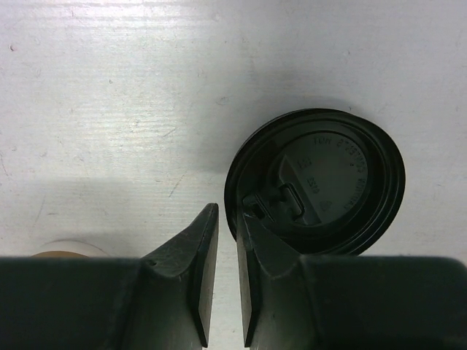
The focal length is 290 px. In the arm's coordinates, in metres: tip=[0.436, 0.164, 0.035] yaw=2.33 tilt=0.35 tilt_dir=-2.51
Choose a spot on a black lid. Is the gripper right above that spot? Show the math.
Black lid: pixel (328, 183)
Where the gripper would land: (225, 199)
Offset right in the picture: about 0.058 m
Offset up in the picture: about 0.006 m
Picture right, in the arm's axes = (cos(yaw), sin(yaw)) = (cos(2.33), sin(2.33)) = (-0.688, 0.725)
Picture up, in the arm's axes = (-sin(yaw), cos(yaw)) = (-0.725, -0.688)
Move = offset right * picture right + offset up * picture up = 0.058 * (-0.688, 0.725) + 0.006 * (-0.725, -0.688) = (-0.044, 0.038) m
New position = tip + move = (0.436, 0.164) + (-0.044, 0.038) = (0.392, 0.202) m
Distance to move = sqrt((-0.044)^2 + 0.038^2) = 0.058 m
Lined up (within 0.02 m)? 0.058 >= 0.02, so no
